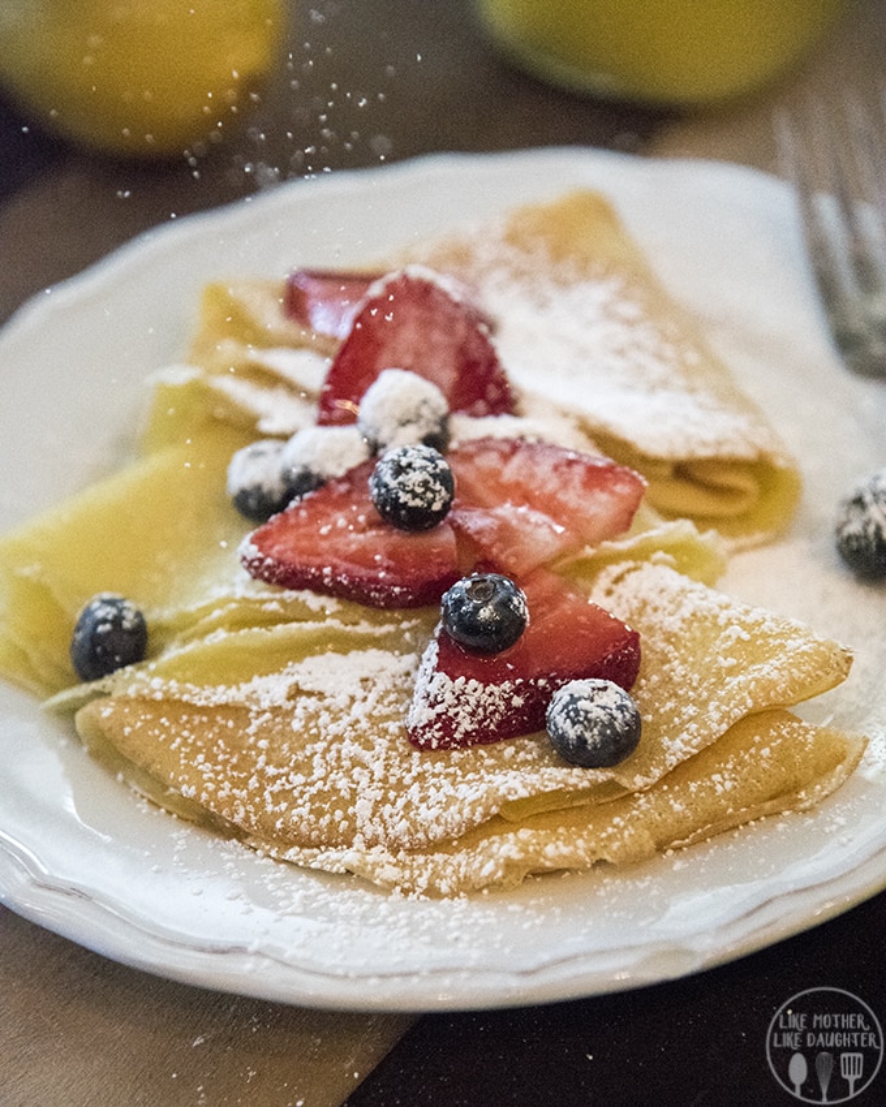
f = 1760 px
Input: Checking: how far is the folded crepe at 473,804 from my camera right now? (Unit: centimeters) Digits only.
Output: 28
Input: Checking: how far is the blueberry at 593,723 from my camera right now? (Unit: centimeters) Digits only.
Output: 28
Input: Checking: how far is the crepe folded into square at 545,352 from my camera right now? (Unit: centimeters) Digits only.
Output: 37
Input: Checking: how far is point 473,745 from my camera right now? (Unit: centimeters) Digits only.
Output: 29
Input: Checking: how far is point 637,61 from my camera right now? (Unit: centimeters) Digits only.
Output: 49
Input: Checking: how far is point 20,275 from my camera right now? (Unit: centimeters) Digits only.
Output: 44
